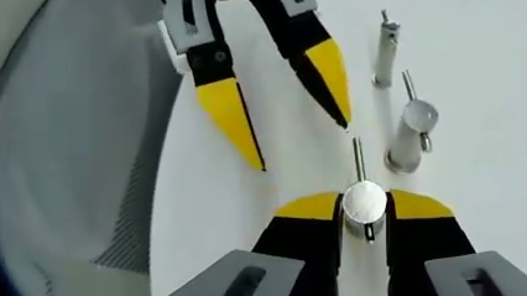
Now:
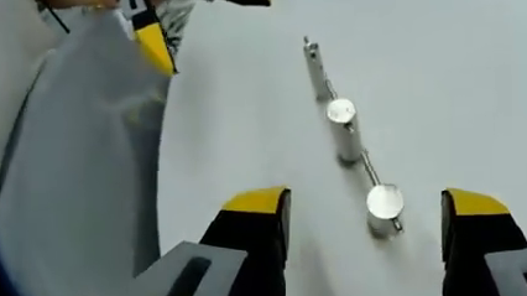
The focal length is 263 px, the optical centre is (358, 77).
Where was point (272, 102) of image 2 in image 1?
hidden
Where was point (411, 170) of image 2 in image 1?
[458, 189]
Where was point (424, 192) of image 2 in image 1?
[466, 217]
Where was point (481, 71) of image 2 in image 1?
out of view
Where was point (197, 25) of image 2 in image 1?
out of view
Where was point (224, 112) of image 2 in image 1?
[263, 69]
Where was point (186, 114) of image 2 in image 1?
hidden
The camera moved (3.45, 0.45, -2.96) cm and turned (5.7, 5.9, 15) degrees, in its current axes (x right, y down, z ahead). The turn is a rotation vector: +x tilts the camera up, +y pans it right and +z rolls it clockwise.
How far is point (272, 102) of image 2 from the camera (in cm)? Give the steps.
In image 1: hidden, so can't triangulate
Depth by eye ~ 26.0 cm
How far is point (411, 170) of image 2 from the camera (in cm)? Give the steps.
In image 1: (458, 189)
Lens distortion: too large to triangulate
Depth by eye ~ 19.8 cm
